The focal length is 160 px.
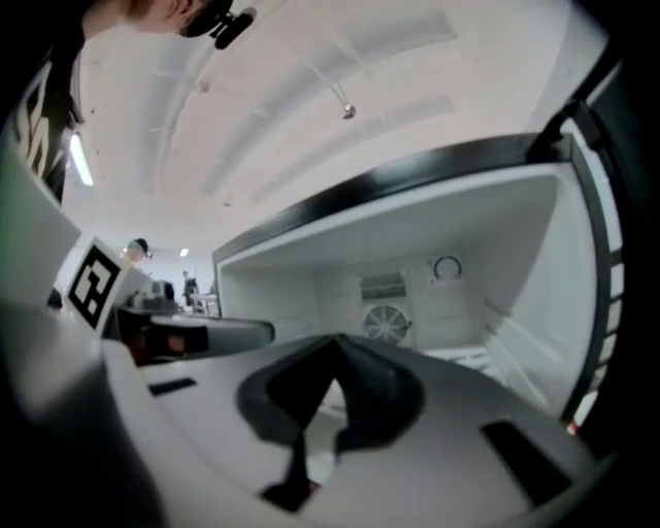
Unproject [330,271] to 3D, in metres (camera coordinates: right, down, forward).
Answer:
(-0.003, 0.027, 0.342)

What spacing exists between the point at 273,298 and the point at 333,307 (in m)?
0.134

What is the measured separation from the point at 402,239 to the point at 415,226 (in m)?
0.041

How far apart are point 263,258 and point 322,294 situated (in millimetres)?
207

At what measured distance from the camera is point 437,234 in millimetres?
135

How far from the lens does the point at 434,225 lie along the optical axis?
0.354 ft

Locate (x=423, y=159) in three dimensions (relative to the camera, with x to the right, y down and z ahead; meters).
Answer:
(0.049, -0.054, 0.067)

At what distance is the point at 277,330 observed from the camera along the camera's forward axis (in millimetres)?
271

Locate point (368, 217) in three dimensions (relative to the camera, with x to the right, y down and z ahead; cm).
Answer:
(2.2, -2.5, 8.9)

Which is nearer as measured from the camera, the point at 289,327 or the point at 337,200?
the point at 337,200

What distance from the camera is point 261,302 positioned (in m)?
0.253

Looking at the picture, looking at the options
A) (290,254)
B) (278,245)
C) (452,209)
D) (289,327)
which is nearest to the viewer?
(452,209)

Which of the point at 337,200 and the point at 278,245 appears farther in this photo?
the point at 278,245

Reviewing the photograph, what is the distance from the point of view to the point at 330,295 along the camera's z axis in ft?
1.125

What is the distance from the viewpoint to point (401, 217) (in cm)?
9.1

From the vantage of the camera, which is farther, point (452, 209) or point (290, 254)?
point (290, 254)

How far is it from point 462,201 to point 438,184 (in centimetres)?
1.9

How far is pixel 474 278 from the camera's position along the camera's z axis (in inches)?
7.71

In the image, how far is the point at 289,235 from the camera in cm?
12.0

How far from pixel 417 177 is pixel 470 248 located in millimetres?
216

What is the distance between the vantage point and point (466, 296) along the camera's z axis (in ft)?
0.672

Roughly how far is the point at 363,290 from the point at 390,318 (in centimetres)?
7.4

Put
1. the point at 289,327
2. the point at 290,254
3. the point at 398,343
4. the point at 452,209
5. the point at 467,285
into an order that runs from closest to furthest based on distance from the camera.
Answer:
the point at 452,209 < the point at 290,254 < the point at 467,285 < the point at 398,343 < the point at 289,327
